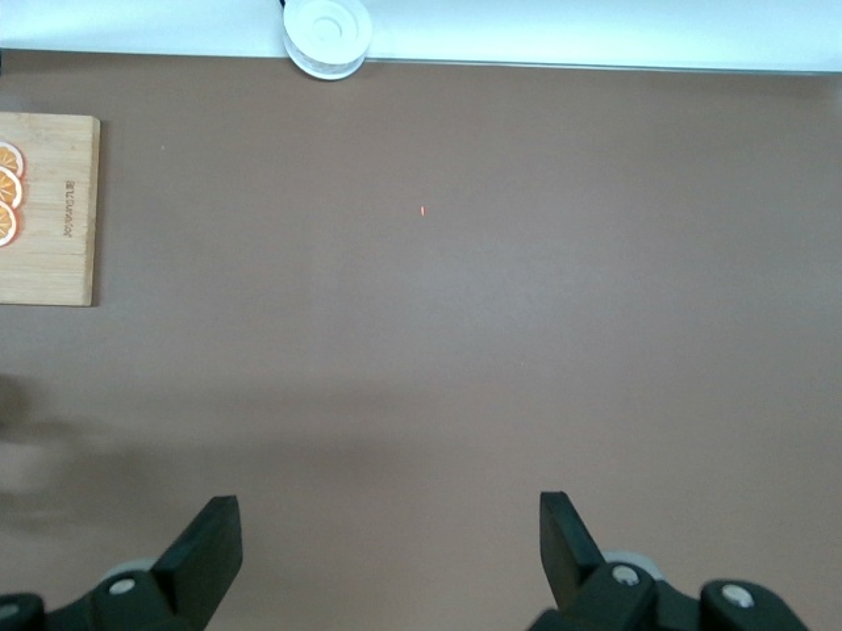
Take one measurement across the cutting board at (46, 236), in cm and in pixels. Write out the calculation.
True size ~ 23.5 cm
Opposite edges: (44, 304), (50, 115)
Size in the image = sqrt((50 - 44)**2 + (304 - 115)**2) = 189 px
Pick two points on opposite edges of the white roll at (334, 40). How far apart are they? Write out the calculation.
True size ~ 10.2 cm
Opposite edges: (284, 40), (370, 40)
Size in the image = 370 - 284 = 86 px
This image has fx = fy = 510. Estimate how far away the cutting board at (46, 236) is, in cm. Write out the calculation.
Depth = focal length * true size / size in the image = 510 * 23.5 / 189 = 63.4 cm
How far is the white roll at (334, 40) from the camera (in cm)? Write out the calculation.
Depth = focal length * true size / size in the image = 510 * 10.2 / 86 = 60.5 cm
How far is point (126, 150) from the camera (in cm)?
64.2
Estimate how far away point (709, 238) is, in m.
0.647
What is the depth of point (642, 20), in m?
0.621
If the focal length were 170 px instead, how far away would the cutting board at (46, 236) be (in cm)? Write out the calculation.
Depth = focal length * true size / size in the image = 170 * 23.5 / 189 = 21.1 cm
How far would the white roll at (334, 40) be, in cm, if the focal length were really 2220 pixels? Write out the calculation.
Depth = focal length * true size / size in the image = 2220 * 10.2 / 86 = 263.3 cm
